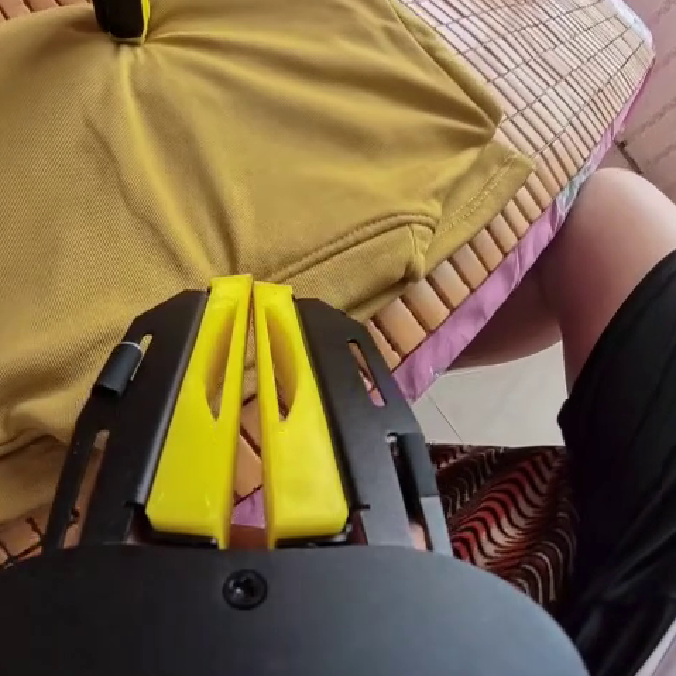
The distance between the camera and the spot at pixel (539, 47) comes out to 38 cm.
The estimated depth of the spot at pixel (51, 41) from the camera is 16 cm.
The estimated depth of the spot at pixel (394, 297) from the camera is 23 cm.
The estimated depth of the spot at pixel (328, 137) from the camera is 24 cm.
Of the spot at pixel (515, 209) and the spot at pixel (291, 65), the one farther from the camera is the spot at pixel (515, 209).
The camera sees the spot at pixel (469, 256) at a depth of 27 cm.
